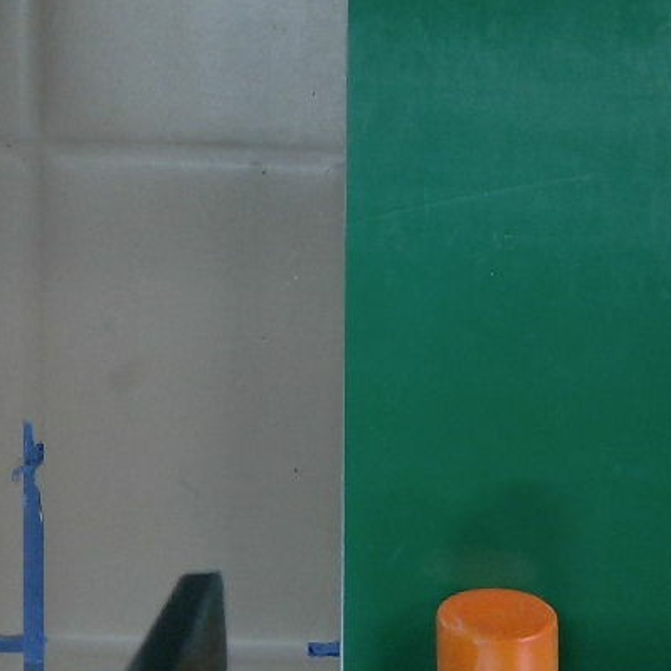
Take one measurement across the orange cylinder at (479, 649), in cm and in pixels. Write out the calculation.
Real size ≈ 4.4 cm
Edge pixels: (438, 649), (557, 649)
Apparent size = 557 - 438 = 119 px
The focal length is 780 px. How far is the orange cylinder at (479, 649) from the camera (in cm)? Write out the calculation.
Depth = focal length * real size / apparent size = 780 * 4.4 / 119 = 28.8 cm
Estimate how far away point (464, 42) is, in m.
0.302
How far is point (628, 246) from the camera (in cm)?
30.8
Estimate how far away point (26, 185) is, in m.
0.376
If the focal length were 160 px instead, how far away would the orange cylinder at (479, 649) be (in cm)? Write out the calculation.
Depth = focal length * real size / apparent size = 160 * 4.4 / 119 = 5.9 cm
